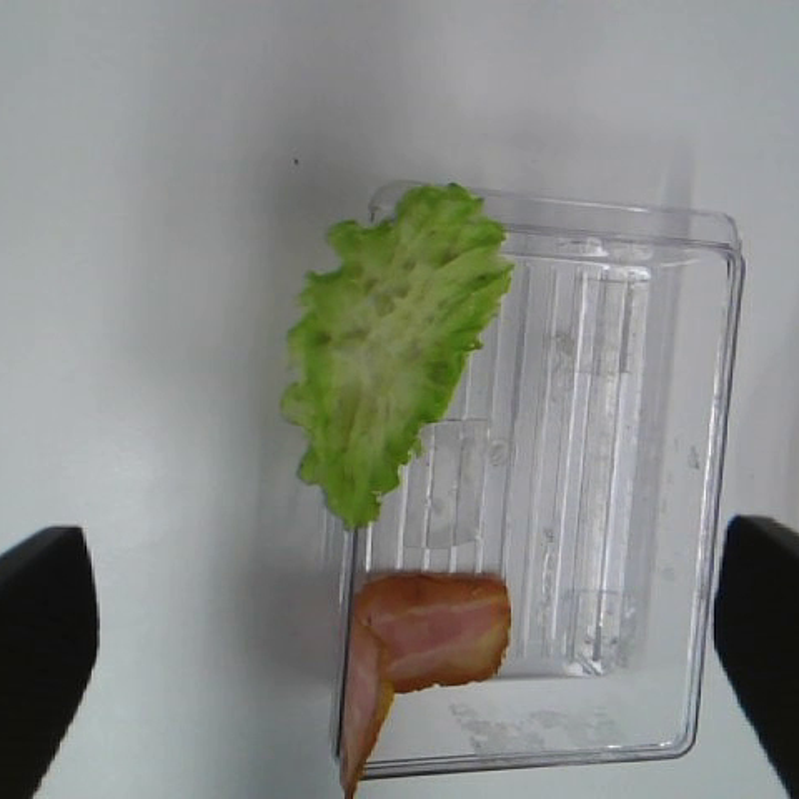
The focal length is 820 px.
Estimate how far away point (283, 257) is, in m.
0.302
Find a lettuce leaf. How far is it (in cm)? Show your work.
Location: (390, 340)
Opposite edges: (305, 481), (458, 186)
Size in pixels = sqrt((458 - 305)**2 + (481 - 186)**2) = 332 px
True size ~ 9.9 cm
Distance = focal length * true size / size in pixels = 820 * 9.9 / 332 = 24.5 cm
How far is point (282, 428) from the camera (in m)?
0.308
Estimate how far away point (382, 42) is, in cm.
30.4
